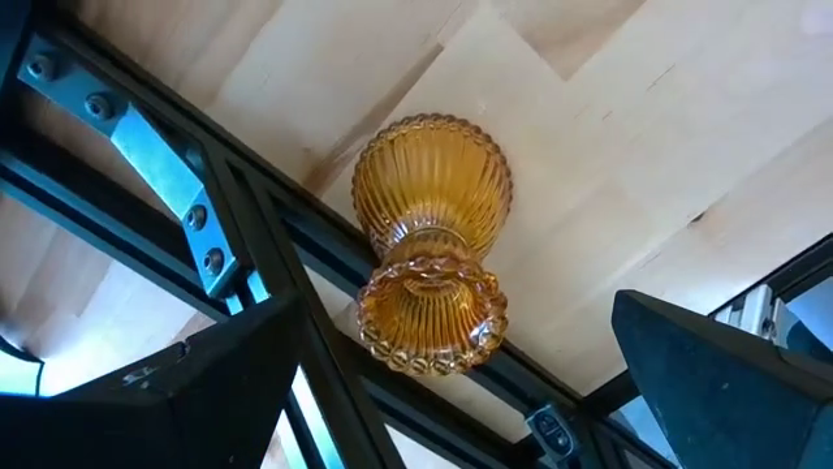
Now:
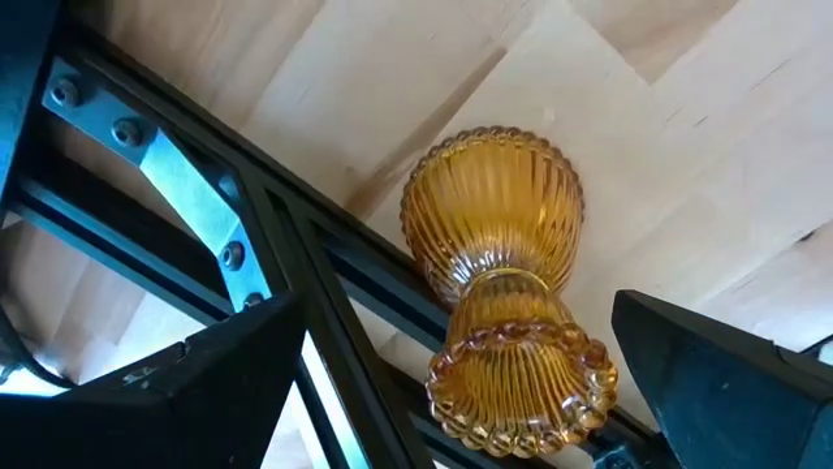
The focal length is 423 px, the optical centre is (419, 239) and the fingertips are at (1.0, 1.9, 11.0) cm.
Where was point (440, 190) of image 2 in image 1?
[384, 168]
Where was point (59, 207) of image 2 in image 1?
[25, 174]
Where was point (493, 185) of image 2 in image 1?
[429, 164]
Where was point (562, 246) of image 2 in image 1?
[490, 218]
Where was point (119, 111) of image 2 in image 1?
[92, 86]
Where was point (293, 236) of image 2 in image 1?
[253, 206]
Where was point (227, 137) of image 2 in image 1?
[192, 115]
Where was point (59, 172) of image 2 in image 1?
[28, 145]
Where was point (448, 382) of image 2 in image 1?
[375, 313]
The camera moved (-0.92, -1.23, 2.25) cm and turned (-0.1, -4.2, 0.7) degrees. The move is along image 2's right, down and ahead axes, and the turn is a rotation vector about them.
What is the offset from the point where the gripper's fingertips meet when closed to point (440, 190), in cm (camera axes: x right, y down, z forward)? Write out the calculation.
Match in image 1: (384, 168)
Lens distortion: small
Without the rotation = (384, 168) rotated by (0.1, 4.2, -0.7) degrees = (414, 168)
Parallax in x = 414 - 440 = -26 px
Pixels from centre = 414 - 419 = -5 px
Depth = (focal length * move right - pixels from centre * move ahead) / parallax = (423 * (-0.92) - (-5) * 2.25) / (-26) = (-389.16 - (-11.25)) / (-26) = -377.91 / (-26) = 14.5 cm
Right of the camera = (x - centre x) * depth / focal length = (440 - 419) * 14.5 / 423 = 0.7 cm
Down from the camera = (y - centre y) * depth / focal length = (190 - 239) * 14.5 / 423 = -1.7 cm
From the fingertips = (right, down, depth) - fingertips = (0.7, -1.7, 14.5) - (1.0, 1.9, 11.0) = (-0.3, -3.6, 3.5) cm
Is that point where the fingertips would close? no
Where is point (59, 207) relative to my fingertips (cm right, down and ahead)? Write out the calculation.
Match in image 1: (25, 174)
Lens distortion: small
Without the rotation = (25, 174) rotated by (0.1, 4.2, -0.7) degrees = (79, 182)
Parallax in y = 182 - 207 = -25 px
Pixels from centre = 182 - 239 = -57 px
Depth = (focal length * move down - pixels from centre * move ahead) / parallax = (423 * (-1.23) - (-57) * 2.25) / (-25) = (-520.29 - (-128.25)) / (-25) = -392.04 / (-25) = 15.7 cm
Right of the camera ≈ -13.6 cm
Down from the camera ≈ -1.2 cm
From the fingertips = (right, down, depth) - fingertips = (-13.6, -1.2, 15.7) - (1.0, 1.9, 11.0) = (-14.6, -3.1, 4.7) cm
Is that point where the fingertips would close? no
